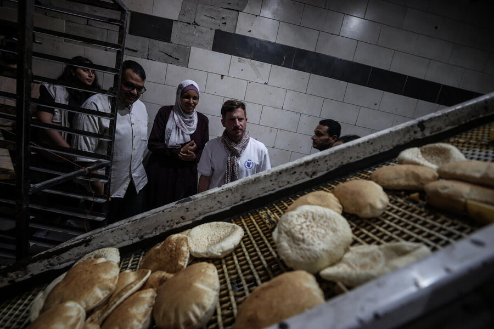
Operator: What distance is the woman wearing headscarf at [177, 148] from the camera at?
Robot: 213.1 centimetres
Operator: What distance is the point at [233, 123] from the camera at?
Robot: 183.3 centimetres
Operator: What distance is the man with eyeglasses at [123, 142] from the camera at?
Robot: 192.1 centimetres
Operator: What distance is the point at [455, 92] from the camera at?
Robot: 264.7 centimetres
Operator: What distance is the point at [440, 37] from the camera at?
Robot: 251.6 centimetres
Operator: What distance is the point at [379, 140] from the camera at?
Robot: 99.4 centimetres
